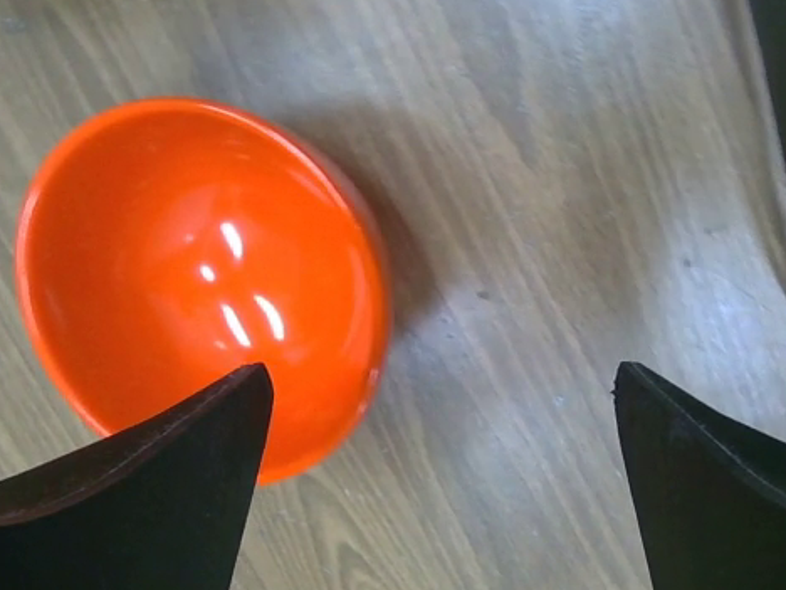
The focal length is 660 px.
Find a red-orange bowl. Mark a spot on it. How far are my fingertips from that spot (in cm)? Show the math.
Where the fingertips would meet: at (439, 378), depth ≈ 14.9 cm
Red-orange bowl: at (190, 246), depth ≈ 22.4 cm
Forward = object depth - fingertip depth = 22.4 - 14.9 = 7.5 cm
Right of the fingertips ≈ -8.8 cm
Down from the fingertips ≈ -3.5 cm
Total distance = √(forward² + right² + down²) = √(7.5² + (-8.8)² + (-3.5)²) = 12.1 cm
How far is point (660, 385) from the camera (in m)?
0.123
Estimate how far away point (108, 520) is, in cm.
8.3
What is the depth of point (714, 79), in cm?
19.5
